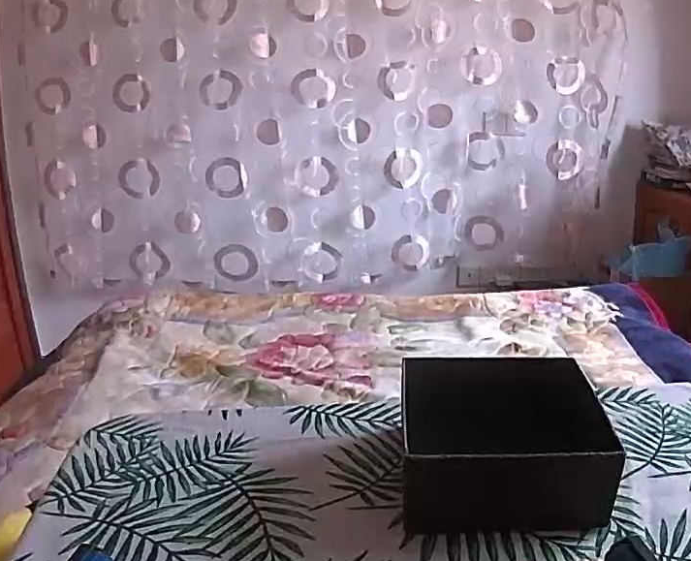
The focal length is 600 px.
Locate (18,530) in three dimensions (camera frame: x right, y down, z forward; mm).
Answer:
(-383, 272, 569)

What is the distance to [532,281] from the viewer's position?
90.68 inches

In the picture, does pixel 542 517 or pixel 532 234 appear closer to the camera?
pixel 542 517

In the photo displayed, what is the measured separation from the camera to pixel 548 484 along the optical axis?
309 millimetres

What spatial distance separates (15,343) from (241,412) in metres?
1.016

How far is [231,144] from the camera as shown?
212.6cm

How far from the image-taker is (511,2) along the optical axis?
6.621 feet

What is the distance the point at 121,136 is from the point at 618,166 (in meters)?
1.932

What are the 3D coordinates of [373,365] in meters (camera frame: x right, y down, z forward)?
(0.058, 0.176, 1.223)

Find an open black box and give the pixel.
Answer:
(511, 451)

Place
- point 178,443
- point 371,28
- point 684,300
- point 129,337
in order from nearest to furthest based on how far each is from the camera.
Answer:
point 178,443 → point 129,337 → point 684,300 → point 371,28

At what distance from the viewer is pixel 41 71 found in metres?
1.973

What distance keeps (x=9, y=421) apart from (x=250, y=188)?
4.658 feet

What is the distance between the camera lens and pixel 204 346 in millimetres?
1318

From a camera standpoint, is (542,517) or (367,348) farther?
(367,348)

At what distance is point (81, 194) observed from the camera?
83.76 inches

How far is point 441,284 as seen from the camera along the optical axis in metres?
2.333

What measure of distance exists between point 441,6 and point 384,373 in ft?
4.912
